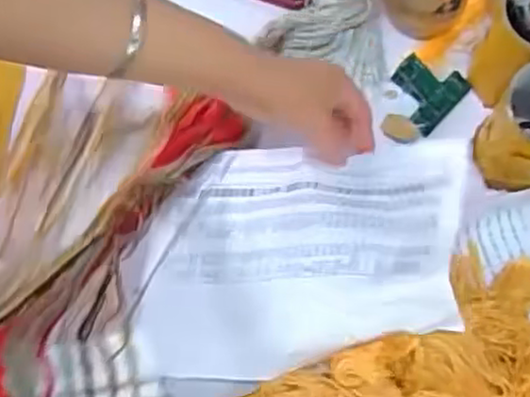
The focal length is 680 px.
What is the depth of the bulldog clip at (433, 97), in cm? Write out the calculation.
Edge pixels: (413, 53), (413, 139)
Physical span ≈ 8.3 cm
Span in pixels = 139 - 53 = 86 px
Distance from the camera = focal length * physical span / span in pixels = 680 * 8.3 / 86 = 65.6 cm
